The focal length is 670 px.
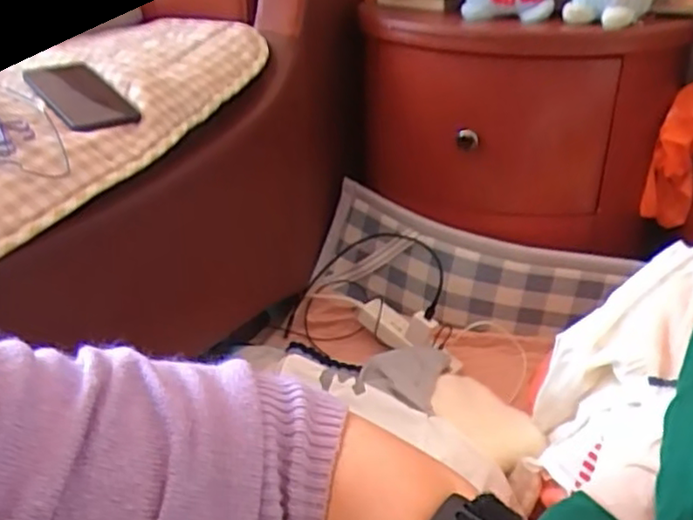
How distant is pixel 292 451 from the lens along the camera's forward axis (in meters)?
0.266

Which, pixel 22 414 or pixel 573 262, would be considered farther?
pixel 573 262

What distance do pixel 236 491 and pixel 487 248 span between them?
86.7 centimetres

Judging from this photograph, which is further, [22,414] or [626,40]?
[626,40]

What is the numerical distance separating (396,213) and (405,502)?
0.907 meters

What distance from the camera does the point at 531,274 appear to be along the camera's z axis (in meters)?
1.059

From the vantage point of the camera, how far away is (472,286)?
3.619 feet

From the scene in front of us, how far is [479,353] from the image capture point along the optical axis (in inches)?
44.79

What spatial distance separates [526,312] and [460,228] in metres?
0.178

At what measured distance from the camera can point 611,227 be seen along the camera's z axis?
43.22 inches

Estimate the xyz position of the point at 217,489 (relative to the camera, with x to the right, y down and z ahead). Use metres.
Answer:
(-0.047, 0.084, 0.244)

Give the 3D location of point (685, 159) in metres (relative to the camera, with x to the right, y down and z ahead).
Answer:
(0.534, -0.159, 1.048)

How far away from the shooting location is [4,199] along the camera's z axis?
591mm

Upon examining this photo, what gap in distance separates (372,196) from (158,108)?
19.41 inches

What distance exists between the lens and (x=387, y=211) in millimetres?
1159

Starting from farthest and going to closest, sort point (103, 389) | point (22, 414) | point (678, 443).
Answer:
1. point (678, 443)
2. point (103, 389)
3. point (22, 414)

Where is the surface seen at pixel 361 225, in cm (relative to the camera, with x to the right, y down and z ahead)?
(2.8, -6.3, 121.6)

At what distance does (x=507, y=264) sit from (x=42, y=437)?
920 mm

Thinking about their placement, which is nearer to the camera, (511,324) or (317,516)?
(317,516)

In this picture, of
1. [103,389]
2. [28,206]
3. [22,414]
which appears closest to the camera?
[22,414]

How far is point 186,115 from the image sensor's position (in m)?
0.807

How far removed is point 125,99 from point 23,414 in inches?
24.55

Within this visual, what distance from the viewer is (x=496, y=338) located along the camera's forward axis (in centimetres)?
111.9
